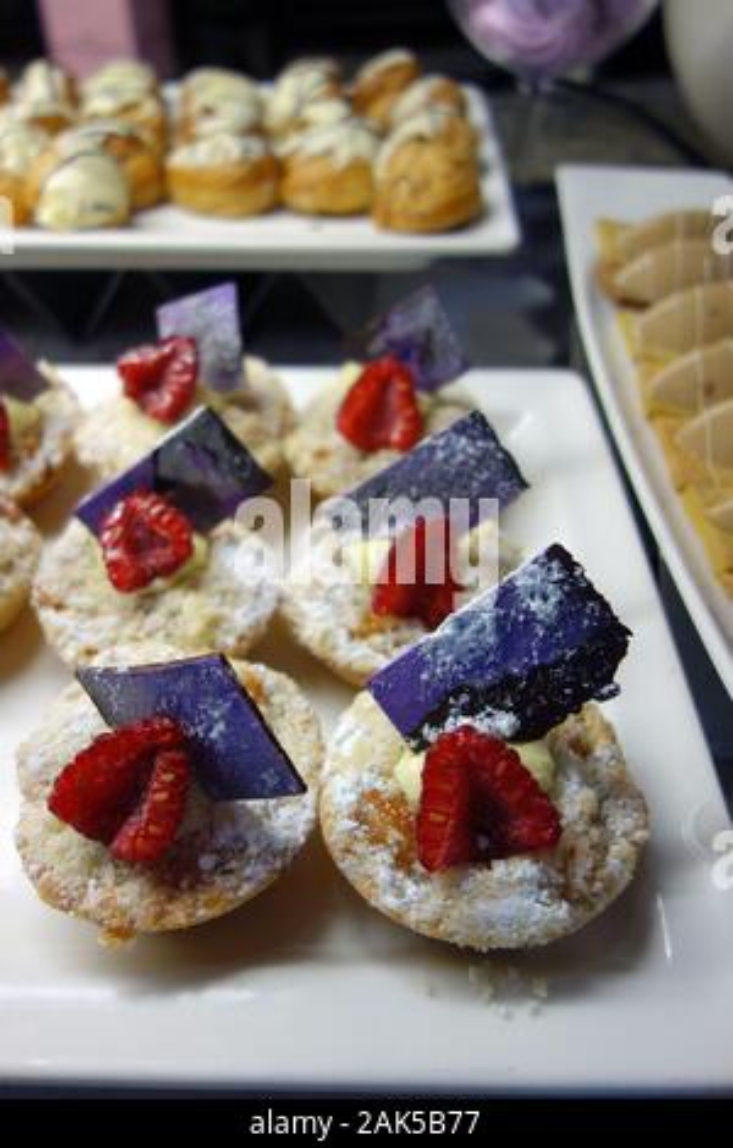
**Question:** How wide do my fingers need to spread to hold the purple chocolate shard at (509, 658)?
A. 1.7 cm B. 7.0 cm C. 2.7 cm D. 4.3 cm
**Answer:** C

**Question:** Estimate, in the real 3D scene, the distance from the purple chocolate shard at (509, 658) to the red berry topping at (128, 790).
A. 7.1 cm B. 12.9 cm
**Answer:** A

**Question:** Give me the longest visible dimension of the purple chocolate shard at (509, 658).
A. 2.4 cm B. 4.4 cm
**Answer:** B

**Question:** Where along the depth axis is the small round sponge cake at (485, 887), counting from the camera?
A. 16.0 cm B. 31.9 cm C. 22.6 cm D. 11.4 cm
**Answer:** B

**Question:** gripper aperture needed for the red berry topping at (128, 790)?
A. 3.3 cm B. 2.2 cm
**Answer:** B

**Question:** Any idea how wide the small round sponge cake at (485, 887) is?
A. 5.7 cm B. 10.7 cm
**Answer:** A

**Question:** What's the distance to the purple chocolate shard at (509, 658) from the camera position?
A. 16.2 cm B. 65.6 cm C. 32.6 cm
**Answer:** C

